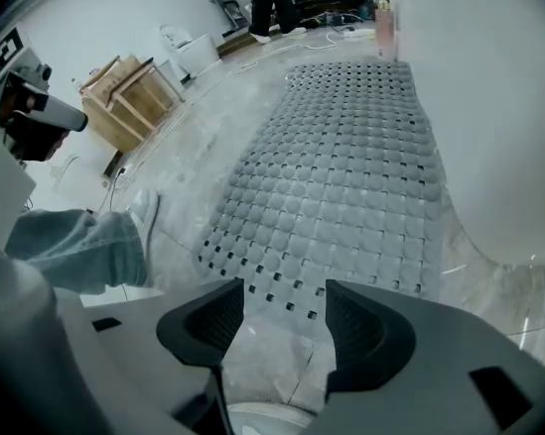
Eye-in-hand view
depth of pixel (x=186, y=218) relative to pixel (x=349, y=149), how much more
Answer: about 3.7 in
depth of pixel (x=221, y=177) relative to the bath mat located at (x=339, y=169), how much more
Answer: about 4.1 in
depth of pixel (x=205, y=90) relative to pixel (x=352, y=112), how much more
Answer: about 20.8 in
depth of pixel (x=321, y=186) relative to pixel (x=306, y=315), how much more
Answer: about 2.1 in
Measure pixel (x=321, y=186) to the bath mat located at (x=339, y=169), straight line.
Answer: about 1.6 in
